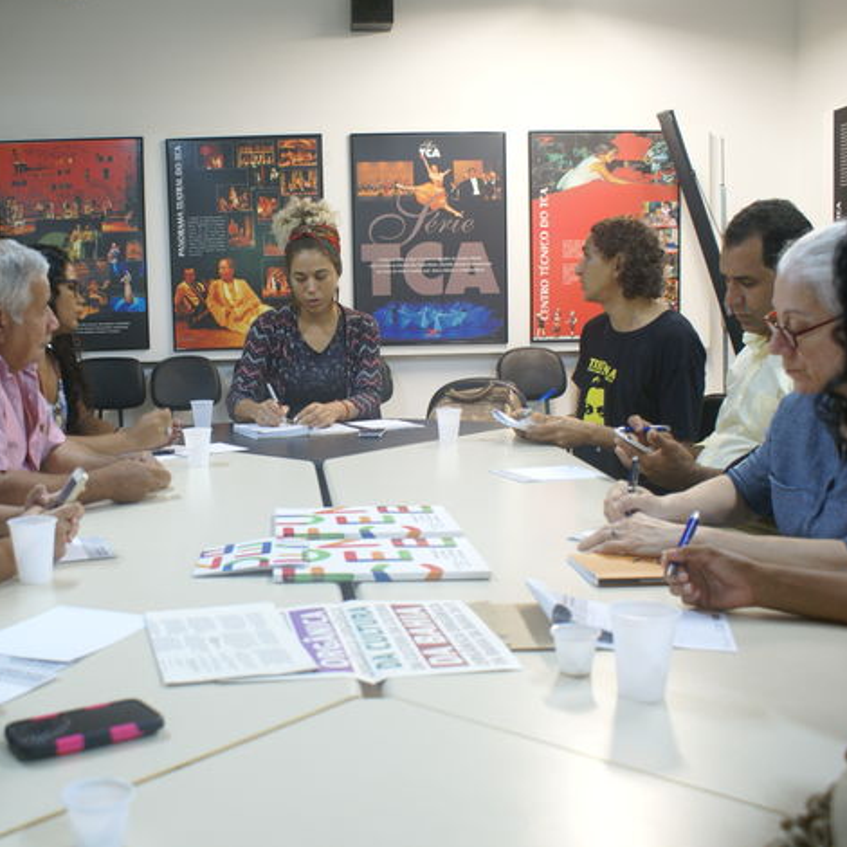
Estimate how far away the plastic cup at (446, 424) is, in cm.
263.2
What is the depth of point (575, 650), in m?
1.016
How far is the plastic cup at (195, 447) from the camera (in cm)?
236.3
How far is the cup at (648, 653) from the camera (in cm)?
97.4
